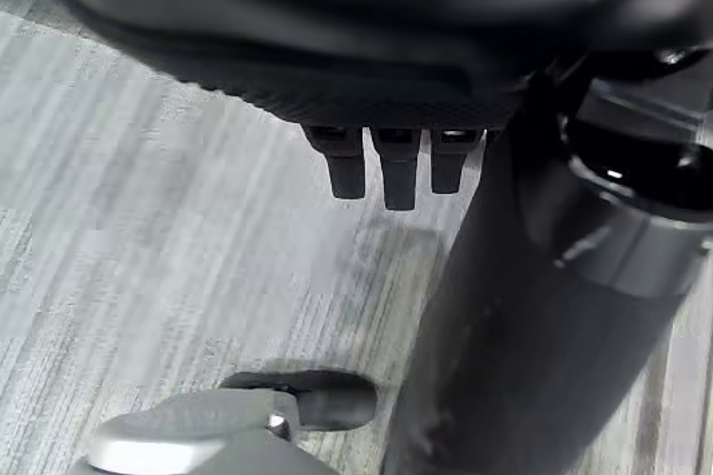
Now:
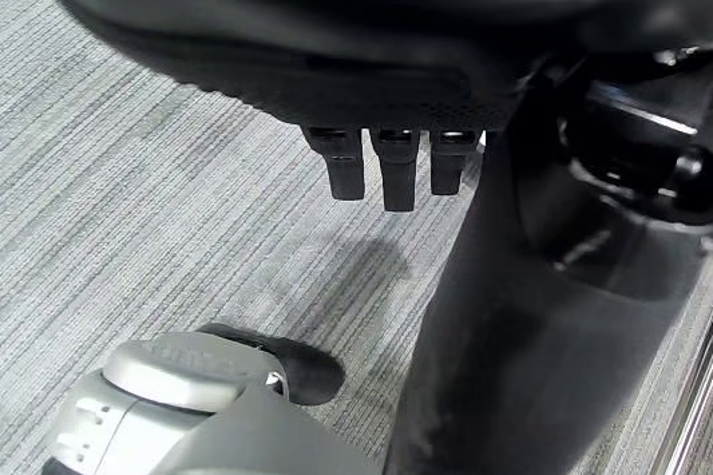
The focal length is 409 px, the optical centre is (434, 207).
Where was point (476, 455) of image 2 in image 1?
on the gripper
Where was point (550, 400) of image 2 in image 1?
on the gripper
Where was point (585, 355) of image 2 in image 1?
on the gripper
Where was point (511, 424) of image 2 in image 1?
on the gripper
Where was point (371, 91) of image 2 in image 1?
on the gripper
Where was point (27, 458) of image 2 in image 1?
out of view
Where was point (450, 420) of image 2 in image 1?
on the gripper
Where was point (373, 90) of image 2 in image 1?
on the gripper
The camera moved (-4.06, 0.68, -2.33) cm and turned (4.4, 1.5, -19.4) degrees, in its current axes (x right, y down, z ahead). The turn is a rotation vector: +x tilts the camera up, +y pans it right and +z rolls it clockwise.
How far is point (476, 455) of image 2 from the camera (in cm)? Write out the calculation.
Same point in image 1: it moves with the camera, so can't triangulate
Depth: about 7.8 cm
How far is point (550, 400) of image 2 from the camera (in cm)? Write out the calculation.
Same point in image 1: it moves with the camera, so can't triangulate
Depth: about 7.0 cm
